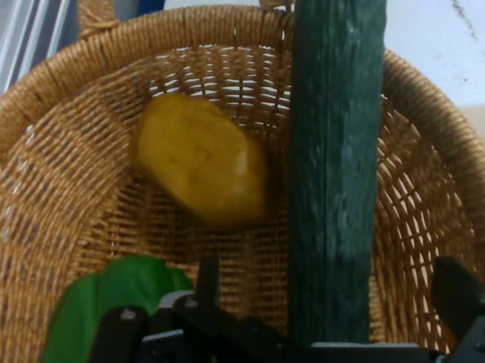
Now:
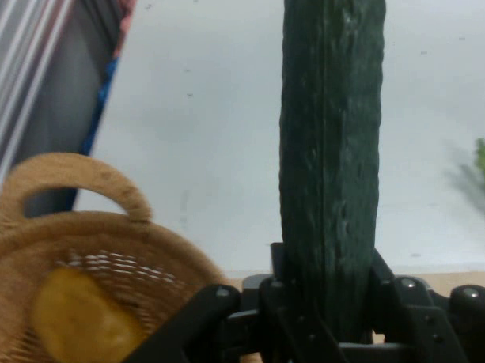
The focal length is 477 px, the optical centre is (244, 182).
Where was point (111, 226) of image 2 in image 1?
[234, 26]
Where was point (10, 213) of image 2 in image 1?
[99, 8]
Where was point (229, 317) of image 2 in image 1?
moved
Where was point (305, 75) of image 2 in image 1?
moved
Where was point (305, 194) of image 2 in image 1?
moved
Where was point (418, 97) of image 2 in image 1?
out of view
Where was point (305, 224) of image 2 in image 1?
moved
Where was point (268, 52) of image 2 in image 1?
out of view
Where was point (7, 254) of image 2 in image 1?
[94, 76]
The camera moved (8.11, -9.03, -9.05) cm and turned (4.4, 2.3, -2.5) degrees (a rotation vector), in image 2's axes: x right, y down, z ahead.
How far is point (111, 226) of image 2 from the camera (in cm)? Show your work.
Match in image 1: (234, 26)
Lens distortion: small
Without the rotation = (234, 26) rotated by (-4.4, -2.3, 2.5) degrees = (221, 65)
Parallax in y = 65 - 226 = -161 px
Pixels from centre = 65 - 182 = -117 px
Depth = (focal length * move down - pixels from centre * move ahead) / parallax = (477 * (-9.03) - (-117) * (-9.05)) / (-161) = (-4307.31 - 1058.85) / (-161) = -5366.16 / (-161) = 33.3 cm
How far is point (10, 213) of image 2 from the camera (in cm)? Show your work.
Match in image 1: (99, 8)
Lens distortion: small
Without the rotation = (99, 8) rotated by (-4.4, -2.3, 2.5) degrees = (89, 40)
Parallax in y = 40 - 213 = -173 px
Pixels from centre = 40 - 182 = -142 px
Depth = (focal length * move down - pixels from centre * move ahead) / parallax = (477 * (-9.03) - (-142) * (-9.05)) / (-173) = (-4307.31 - 1285.1) / (-173) = -5592.41 / (-173) = 32.3 cm
